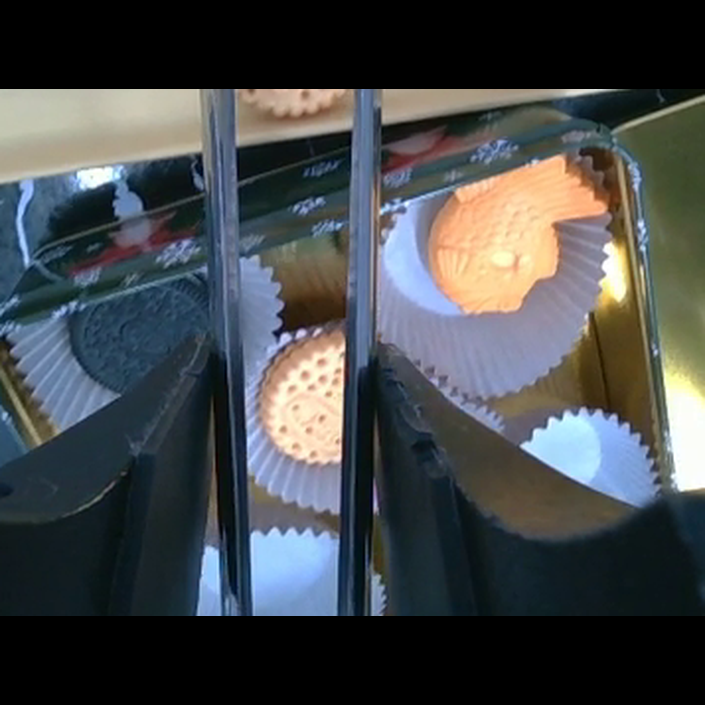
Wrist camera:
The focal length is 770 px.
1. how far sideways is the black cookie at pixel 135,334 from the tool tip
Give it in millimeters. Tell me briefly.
Around 49 mm left.
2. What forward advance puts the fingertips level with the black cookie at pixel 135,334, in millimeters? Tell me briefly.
50 mm.
